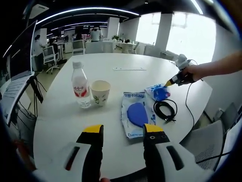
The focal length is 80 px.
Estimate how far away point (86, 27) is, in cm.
221.2
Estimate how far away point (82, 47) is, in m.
2.084
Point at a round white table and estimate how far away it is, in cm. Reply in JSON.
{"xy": [125, 79], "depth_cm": 48.4}
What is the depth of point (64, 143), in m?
0.150
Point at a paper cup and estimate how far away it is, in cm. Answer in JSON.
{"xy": [100, 91], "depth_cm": 24.7}
